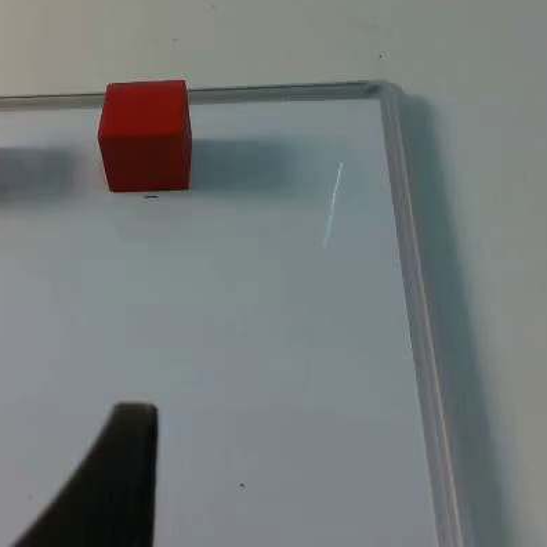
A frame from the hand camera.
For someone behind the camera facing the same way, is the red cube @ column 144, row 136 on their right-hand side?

no

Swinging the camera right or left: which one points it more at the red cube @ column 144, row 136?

left

